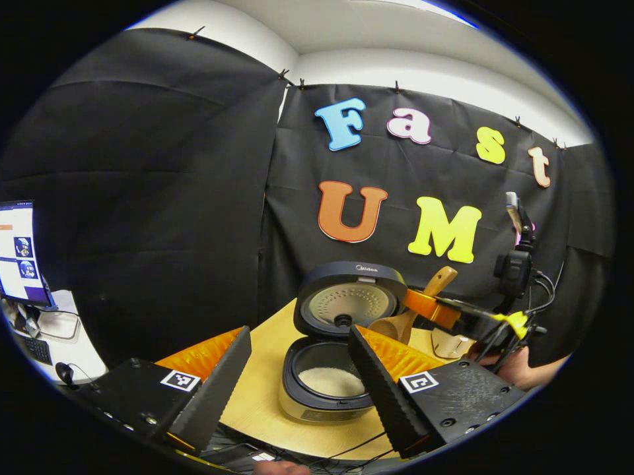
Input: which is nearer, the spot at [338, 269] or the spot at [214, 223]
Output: spot at [338, 269]
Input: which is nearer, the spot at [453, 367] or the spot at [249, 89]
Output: spot at [453, 367]
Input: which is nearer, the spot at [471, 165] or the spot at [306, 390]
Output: spot at [306, 390]
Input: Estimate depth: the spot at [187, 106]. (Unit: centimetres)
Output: 55.3
